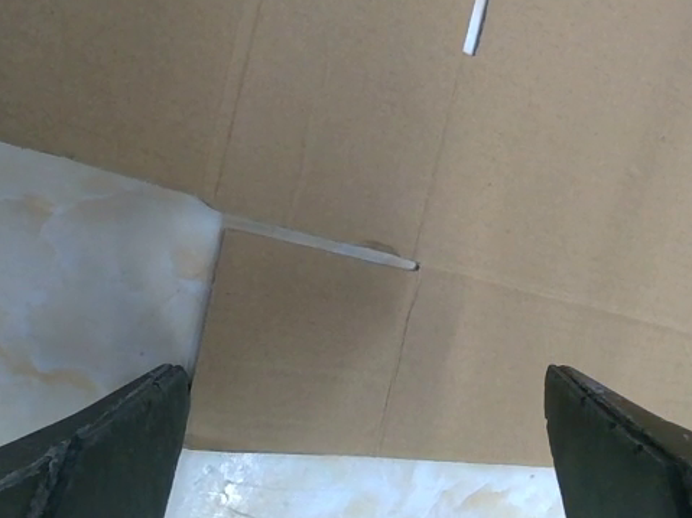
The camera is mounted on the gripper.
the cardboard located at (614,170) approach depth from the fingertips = 0.090 metres
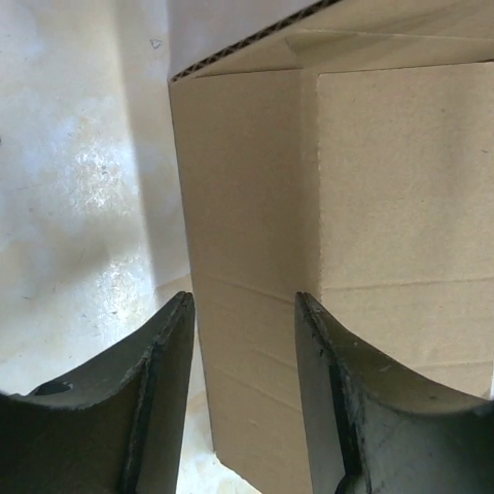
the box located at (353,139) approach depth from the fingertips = 0.031 metres
